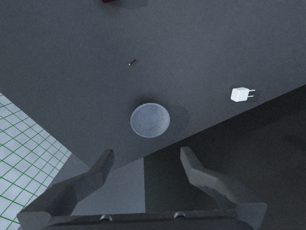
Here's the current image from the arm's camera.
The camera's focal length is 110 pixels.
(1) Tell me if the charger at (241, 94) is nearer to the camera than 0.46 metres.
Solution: yes
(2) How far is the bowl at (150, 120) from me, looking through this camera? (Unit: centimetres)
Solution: about 26 centimetres
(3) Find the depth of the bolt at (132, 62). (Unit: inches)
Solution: about 8 inches
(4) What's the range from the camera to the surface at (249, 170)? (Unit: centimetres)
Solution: about 43 centimetres
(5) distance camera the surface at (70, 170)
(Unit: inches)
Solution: about 56 inches
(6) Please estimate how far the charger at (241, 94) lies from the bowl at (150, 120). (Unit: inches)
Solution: about 8 inches
